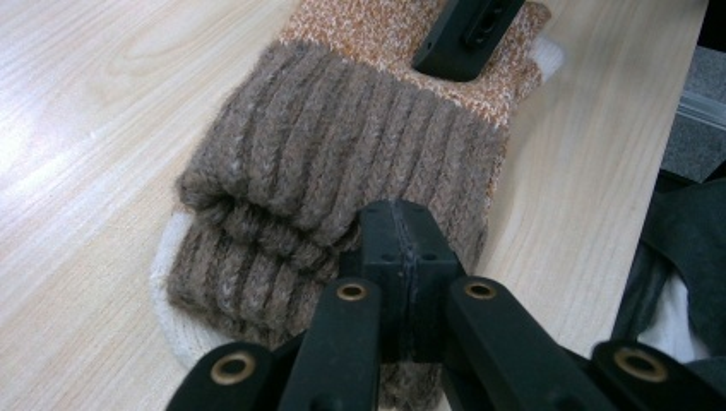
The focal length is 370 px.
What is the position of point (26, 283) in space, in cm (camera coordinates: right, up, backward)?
(-12.8, -3.0, -14.0)

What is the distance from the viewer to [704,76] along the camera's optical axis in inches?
42.15

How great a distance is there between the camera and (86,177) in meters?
0.163

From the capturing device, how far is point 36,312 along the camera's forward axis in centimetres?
13.5

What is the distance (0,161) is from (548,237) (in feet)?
0.792

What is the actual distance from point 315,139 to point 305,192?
0.091 feet

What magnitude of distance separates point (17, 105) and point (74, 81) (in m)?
0.027

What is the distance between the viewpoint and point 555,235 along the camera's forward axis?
0.500 feet

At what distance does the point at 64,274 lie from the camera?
5.59 inches

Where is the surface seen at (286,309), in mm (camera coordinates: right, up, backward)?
(-21, -28, -101)

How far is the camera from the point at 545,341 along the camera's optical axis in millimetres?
56

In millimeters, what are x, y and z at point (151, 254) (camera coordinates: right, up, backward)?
(-84, -19, -146)

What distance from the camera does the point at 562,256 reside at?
148mm

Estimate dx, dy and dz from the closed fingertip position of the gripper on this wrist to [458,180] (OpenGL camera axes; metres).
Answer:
(0.020, 0.015, -0.001)

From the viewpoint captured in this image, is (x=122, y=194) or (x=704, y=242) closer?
(x=122, y=194)

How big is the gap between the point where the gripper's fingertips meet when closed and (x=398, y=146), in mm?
27

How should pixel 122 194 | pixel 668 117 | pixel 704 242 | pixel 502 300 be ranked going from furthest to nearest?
pixel 704 242
pixel 668 117
pixel 122 194
pixel 502 300

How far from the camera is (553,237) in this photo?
0.498ft

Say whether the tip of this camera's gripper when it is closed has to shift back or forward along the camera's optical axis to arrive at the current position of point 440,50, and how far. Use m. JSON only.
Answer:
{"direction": "forward", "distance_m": 0.023}

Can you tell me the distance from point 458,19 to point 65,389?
7.25 inches

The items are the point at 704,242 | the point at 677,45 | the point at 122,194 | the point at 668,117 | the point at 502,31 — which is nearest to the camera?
the point at 502,31

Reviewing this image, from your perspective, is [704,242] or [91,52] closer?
[91,52]

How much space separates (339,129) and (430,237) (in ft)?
0.188

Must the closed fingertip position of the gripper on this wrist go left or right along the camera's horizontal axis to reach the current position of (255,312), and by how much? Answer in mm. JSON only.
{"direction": "left", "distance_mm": 40}

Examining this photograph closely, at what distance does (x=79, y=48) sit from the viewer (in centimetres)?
20.2

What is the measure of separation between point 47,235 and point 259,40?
0.452ft
